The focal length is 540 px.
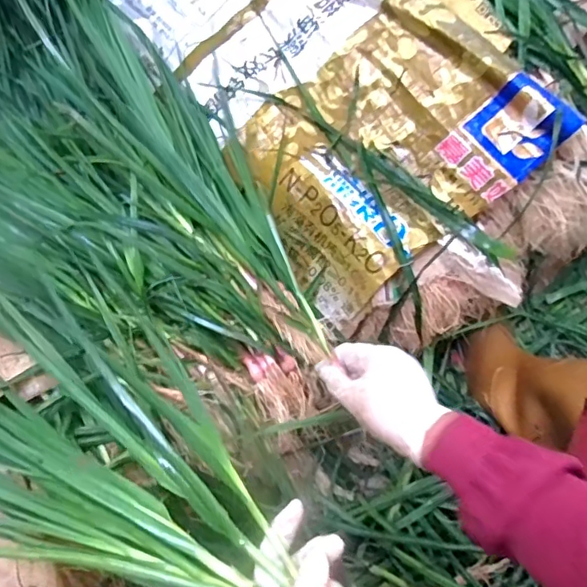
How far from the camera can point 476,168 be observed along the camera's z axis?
0.64 metres

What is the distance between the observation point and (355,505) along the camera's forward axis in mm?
654

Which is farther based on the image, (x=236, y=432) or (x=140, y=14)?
(x=140, y=14)

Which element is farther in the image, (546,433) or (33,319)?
(546,433)

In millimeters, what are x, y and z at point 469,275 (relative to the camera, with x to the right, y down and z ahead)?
(205, -22, 633)

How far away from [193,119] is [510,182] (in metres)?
0.39

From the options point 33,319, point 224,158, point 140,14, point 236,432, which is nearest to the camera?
point 33,319

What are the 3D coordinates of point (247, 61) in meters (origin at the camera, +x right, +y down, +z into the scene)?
(-0.059, -0.299, 0.673)

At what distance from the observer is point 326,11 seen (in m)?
0.67

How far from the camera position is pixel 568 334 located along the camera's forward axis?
2.750 feet

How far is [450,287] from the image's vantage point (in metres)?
0.65

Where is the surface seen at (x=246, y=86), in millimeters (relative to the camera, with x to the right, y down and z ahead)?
(-59, -261, 659)

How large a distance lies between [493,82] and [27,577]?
2.213 ft

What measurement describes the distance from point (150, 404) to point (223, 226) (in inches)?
8.77

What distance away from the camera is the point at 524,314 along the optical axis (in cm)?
85.4

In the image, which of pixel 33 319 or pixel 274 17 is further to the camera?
pixel 274 17

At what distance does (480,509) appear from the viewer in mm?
414

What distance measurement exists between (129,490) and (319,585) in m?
0.15

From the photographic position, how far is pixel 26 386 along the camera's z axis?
0.52m

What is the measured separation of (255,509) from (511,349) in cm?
47.5

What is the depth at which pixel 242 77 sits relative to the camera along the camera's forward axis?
66.4 centimetres

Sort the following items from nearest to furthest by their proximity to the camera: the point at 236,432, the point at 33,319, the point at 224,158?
the point at 33,319, the point at 236,432, the point at 224,158

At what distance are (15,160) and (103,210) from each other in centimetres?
12.5
